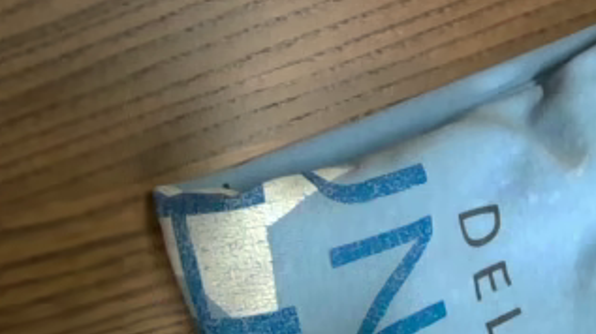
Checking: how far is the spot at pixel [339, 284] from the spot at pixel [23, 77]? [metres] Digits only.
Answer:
0.111
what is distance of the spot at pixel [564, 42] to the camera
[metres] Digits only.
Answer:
0.213
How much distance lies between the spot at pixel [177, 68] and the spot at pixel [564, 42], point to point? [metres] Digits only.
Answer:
0.136
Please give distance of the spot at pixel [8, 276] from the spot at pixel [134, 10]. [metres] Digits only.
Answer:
0.086
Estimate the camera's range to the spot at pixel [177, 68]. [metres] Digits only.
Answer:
0.192
